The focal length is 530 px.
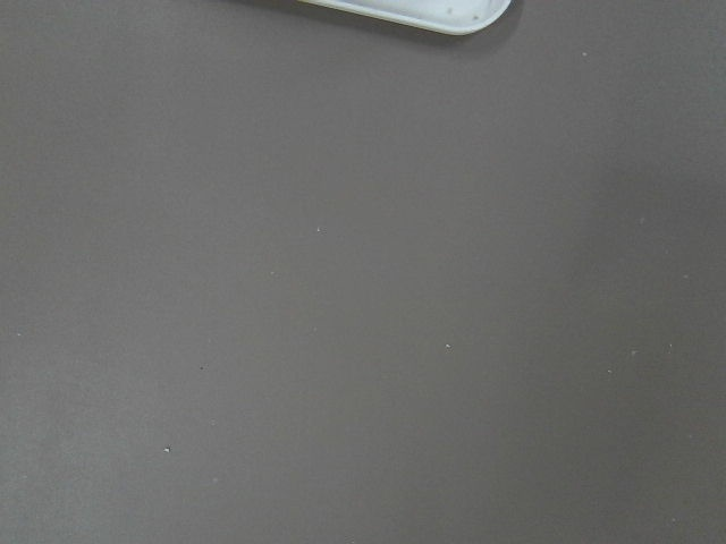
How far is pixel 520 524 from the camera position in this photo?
1.166 feet

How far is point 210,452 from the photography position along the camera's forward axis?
0.35m

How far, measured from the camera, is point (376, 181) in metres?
0.34

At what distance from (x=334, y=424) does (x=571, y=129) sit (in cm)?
24.6

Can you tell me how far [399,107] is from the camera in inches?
13.30

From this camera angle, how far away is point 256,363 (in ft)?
1.15

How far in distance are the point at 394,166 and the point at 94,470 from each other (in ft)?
0.94

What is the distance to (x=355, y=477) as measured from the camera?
0.35m

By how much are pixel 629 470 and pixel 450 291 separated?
0.559 feet

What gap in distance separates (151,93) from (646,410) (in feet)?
1.26

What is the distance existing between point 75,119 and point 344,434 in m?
0.27

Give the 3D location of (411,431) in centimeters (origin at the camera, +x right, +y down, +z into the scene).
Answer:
(3.2, 10.4, 35.2)

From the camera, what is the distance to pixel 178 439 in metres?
0.35

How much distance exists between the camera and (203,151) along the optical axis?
1.118 feet

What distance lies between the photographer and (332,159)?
340 millimetres

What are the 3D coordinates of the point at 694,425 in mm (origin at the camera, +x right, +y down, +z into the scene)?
(220, 100, 350)

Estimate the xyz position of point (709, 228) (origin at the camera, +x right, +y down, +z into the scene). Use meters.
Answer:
(0.224, -0.030, 0.341)

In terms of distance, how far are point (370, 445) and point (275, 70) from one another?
253 millimetres
